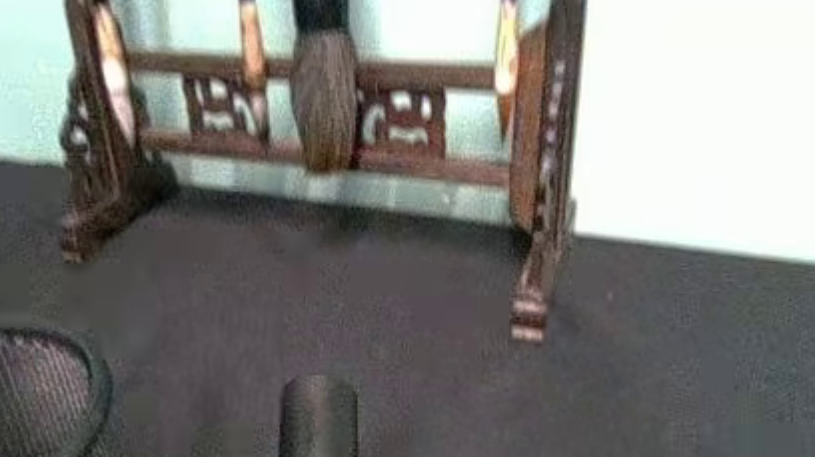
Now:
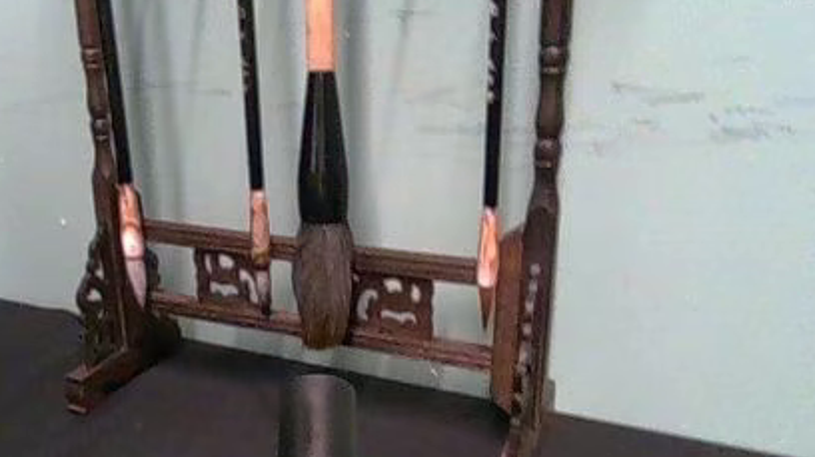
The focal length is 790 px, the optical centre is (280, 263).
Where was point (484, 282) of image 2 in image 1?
[502, 87]
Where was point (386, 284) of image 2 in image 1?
[394, 100]
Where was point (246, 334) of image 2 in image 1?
[245, 168]
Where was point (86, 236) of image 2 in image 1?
[65, 71]
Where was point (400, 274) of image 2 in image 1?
[408, 86]
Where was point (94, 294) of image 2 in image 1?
[79, 134]
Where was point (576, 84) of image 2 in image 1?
out of view
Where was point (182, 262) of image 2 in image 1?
[171, 94]
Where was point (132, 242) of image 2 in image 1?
[115, 74]
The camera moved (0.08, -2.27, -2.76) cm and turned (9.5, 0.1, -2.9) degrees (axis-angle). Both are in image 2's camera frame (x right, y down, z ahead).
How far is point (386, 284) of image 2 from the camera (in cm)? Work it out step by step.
Same point in image 1: (394, 100)
Lens distortion: small
With the camera's turn undone = (394, 100) rotated by (-9.5, -0.1, 2.9) degrees = (395, 239)
Shift in y = 239 - 284 = -45 px
Pixels from centre = 239 - 263 = -24 px
Depth = (focal length * move down - pixels from centre * move ahead) / shift = (790 * (-2.27) - (-24) * (-2.76)) / (-45) = (-1793.3 - 66.24) / (-45) = -1859.54 / (-45) = 41.3 cm
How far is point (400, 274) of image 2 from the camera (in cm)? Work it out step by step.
Same point in image 1: (408, 86)
Lens distortion: small
With the camera's turn undone = (408, 86) rotated by (-9.5, -0.1, 2.9) degrees = (409, 226)
Shift in y = 226 - 274 = -48 px
Pixels from centre = 226 - 263 = -37 px
Depth = (focal length * move down - pixels from centre * move ahead) / shift = (790 * (-2.27) - (-37) * (-2.76)) / (-48) = (-1793.3 - 102.12) / (-48) = -1895.42 / (-48) = 39.5 cm
